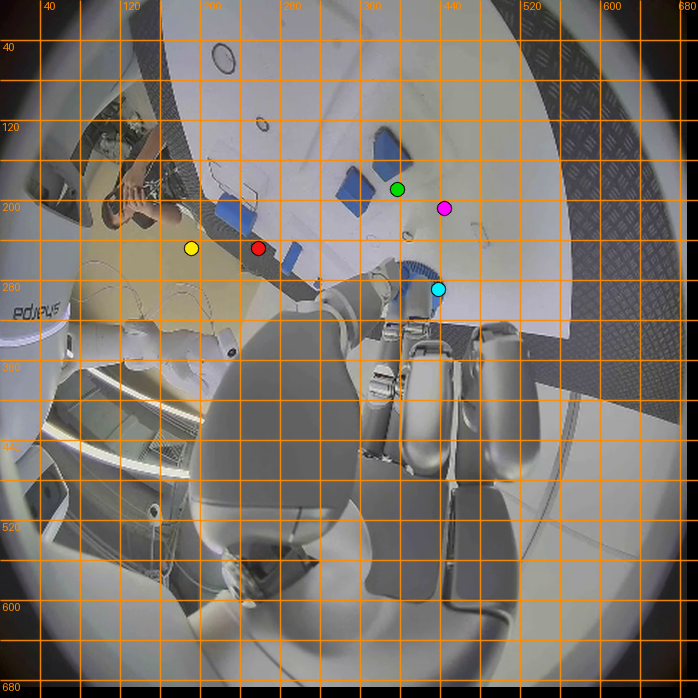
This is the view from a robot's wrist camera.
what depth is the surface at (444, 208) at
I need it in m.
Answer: Approximately 0.110m.
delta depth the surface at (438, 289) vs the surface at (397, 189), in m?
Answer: It's 0.060m farther away.
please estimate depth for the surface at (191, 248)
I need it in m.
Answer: That's 1.850m.
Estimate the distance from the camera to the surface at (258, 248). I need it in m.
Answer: Its depth is about 0.421m.
